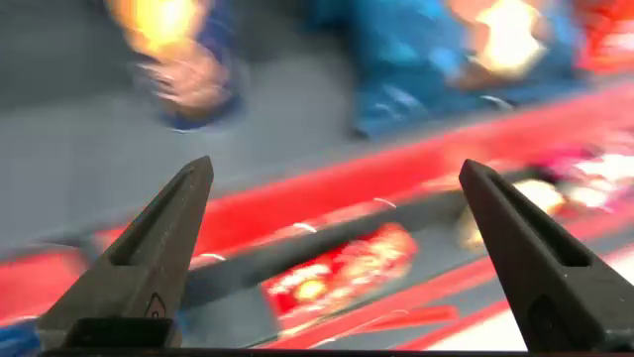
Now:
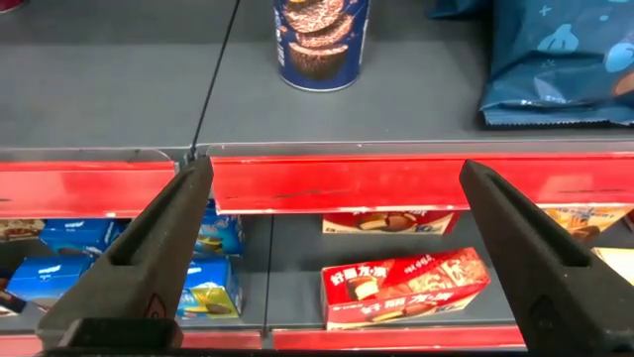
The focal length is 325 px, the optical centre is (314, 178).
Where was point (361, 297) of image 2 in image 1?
[308, 298]
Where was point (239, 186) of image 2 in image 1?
hidden
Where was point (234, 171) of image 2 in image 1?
hidden
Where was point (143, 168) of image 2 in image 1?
[31, 260]
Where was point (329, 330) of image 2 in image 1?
[287, 337]
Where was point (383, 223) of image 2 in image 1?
hidden
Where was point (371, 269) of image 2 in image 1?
[308, 269]
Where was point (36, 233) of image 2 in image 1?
out of view
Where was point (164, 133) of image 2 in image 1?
[48, 216]
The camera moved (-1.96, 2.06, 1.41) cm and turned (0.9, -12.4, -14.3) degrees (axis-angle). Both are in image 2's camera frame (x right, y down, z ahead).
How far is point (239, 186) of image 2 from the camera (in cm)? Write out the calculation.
Same point in image 1: hidden, so can't triangulate
Depth by eye ≈ 21.3 cm
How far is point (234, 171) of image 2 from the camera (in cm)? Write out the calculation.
Same point in image 1: hidden, so can't triangulate
Depth by eye ≈ 20.7 cm
